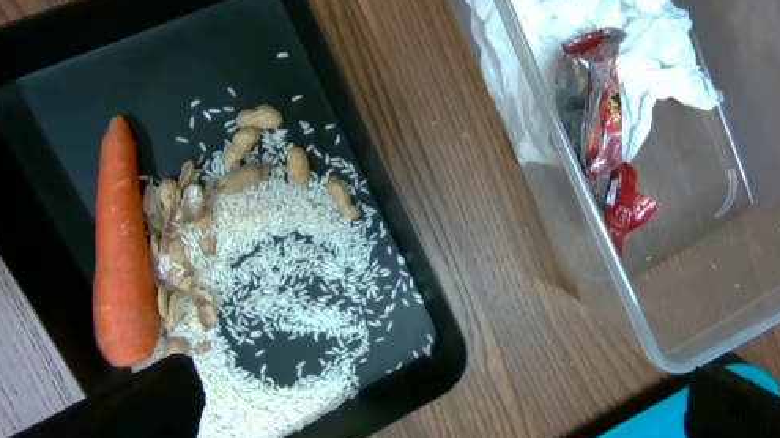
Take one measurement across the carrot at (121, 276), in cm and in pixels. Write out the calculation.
Actual size ≈ 12.7 cm
Edges: (107, 130), (130, 364)
Size in pixels = √((130 − 107)² + (364 − 130)²) = 235 px
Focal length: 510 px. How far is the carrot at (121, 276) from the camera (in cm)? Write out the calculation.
Depth = focal length × actual size / size in pixels = 510 × 12.7 / 235 = 27.6 cm
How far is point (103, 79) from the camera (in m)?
0.282
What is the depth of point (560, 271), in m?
0.357
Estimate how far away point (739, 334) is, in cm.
27.1
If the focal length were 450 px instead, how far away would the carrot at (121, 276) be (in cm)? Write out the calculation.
Depth = focal length × actual size / size in pixels = 450 × 12.7 / 235 = 24.3 cm
